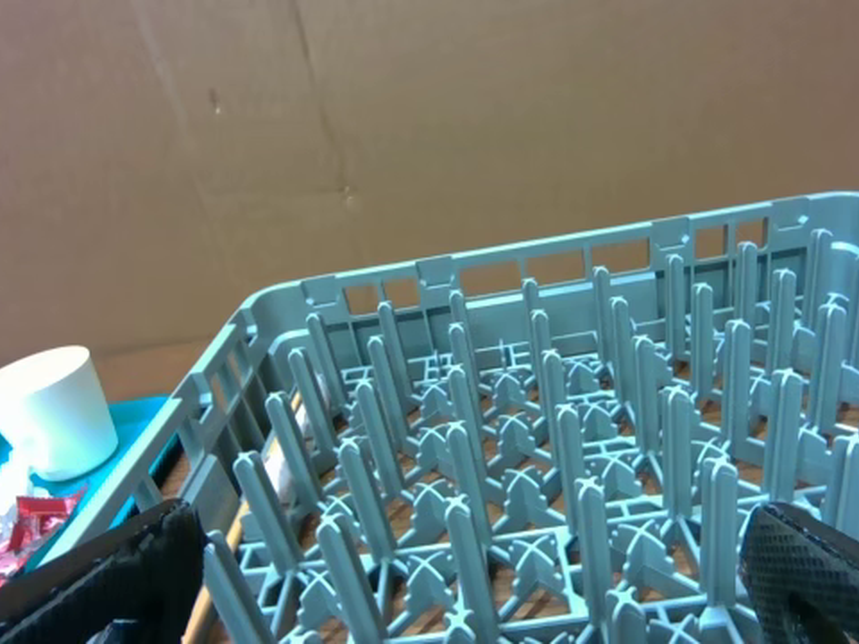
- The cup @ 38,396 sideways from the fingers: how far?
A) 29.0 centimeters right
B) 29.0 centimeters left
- B) 29.0 centimeters left
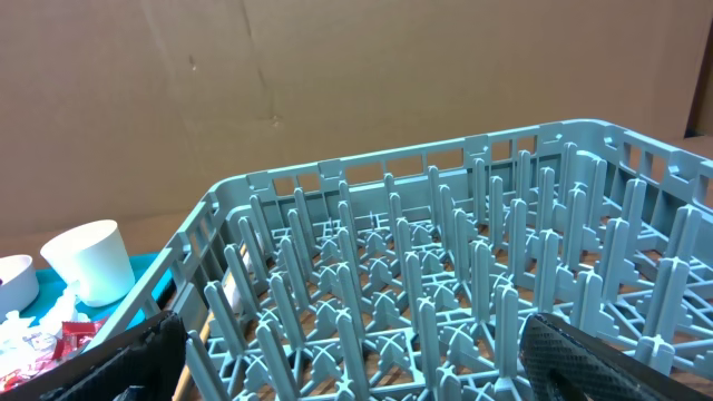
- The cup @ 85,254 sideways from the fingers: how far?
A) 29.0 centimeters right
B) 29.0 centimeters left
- B) 29.0 centimeters left
